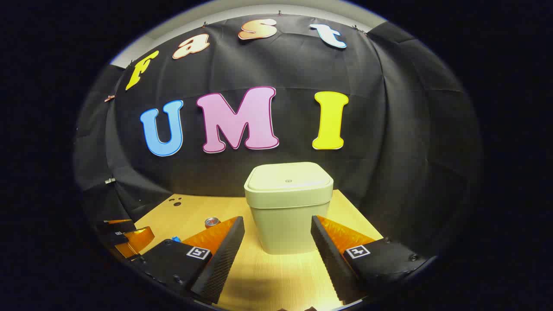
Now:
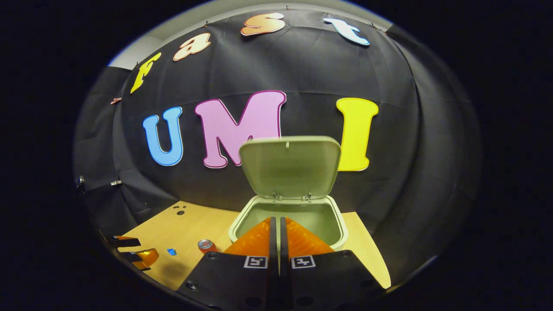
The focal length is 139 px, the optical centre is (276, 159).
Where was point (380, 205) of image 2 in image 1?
[360, 181]
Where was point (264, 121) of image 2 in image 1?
[258, 110]
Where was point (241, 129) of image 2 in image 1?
[239, 118]
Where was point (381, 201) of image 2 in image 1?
[359, 177]
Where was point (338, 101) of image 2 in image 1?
[316, 94]
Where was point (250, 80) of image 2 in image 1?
[246, 77]
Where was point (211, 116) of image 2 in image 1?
[211, 107]
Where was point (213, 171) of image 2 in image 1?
[211, 157]
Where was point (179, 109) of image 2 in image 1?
[181, 102]
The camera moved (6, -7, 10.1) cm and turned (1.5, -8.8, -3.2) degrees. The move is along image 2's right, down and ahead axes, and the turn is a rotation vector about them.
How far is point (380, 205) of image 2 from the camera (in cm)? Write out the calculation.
Match in image 1: (360, 181)
Lens distortion: too large to triangulate
Depth by eye ≈ 50.5 cm
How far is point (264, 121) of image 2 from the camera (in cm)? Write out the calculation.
Match in image 1: (258, 110)
Lens distortion: too large to triangulate
Depth by eye ≈ 44.0 cm
